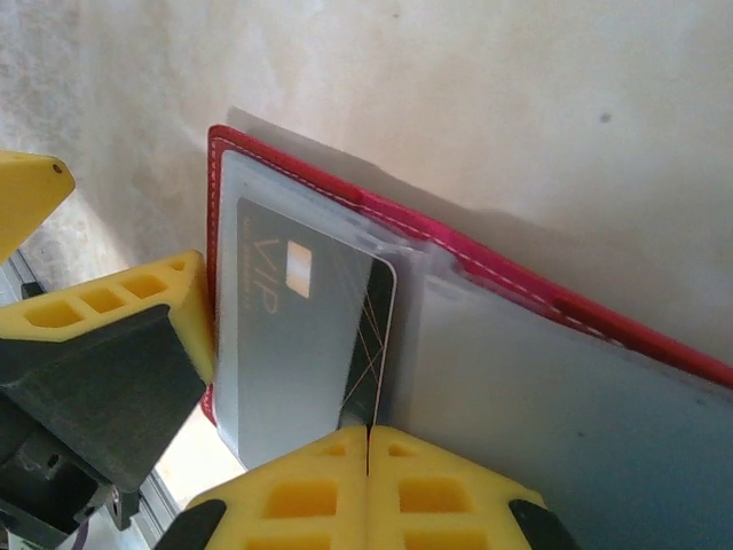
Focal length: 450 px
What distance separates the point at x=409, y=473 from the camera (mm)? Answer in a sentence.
From the lens, the point at x=409, y=473 is about 71 mm away.
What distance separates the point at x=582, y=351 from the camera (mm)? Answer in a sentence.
The point at x=582, y=351 sits 67 mm from the camera.
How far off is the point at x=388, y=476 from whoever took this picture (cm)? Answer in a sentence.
The distance between the lens and the point at x=388, y=476 is 7.1 cm.
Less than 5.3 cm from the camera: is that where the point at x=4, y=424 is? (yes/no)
No
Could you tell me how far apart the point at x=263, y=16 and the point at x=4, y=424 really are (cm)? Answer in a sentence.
The actual distance between the point at x=263, y=16 and the point at x=4, y=424 is close to 10.8 cm.
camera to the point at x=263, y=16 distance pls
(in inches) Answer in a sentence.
The depth of the point at x=263, y=16 is 4.3 in.
